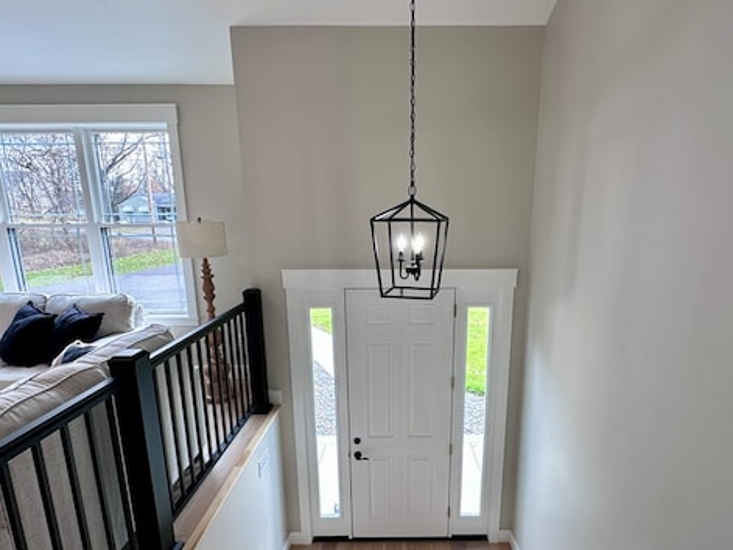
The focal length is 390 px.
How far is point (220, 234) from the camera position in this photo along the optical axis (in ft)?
10.0

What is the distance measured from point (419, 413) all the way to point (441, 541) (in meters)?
1.11

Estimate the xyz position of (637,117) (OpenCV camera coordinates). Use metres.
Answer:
(1.02, -0.58, 1.46)

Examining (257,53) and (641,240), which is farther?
(257,53)

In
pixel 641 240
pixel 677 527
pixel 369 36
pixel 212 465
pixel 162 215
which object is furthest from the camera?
pixel 162 215

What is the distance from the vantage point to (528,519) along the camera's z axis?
2542mm

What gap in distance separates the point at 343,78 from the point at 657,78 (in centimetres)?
178

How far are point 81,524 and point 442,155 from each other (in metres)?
2.48

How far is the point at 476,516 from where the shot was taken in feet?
9.57

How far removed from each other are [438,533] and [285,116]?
10.7 ft

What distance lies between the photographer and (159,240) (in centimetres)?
433

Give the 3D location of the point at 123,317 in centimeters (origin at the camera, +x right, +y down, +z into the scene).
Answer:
(-226, 42, 388)

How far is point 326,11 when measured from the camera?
8.17ft

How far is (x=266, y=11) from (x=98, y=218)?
2988 mm

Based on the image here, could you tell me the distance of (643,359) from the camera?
1.35 meters

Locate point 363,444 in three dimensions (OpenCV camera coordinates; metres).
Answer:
(-0.01, 1.30, 2.89)

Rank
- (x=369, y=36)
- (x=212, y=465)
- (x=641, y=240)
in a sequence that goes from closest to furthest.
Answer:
(x=641, y=240) < (x=212, y=465) < (x=369, y=36)

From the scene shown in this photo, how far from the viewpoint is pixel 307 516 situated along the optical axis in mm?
2977

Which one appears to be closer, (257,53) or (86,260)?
(257,53)

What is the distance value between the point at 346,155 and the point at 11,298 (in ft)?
12.3

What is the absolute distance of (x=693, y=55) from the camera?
1.17m

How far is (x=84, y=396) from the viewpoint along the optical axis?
129 cm

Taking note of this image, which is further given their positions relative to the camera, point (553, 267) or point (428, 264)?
point (428, 264)
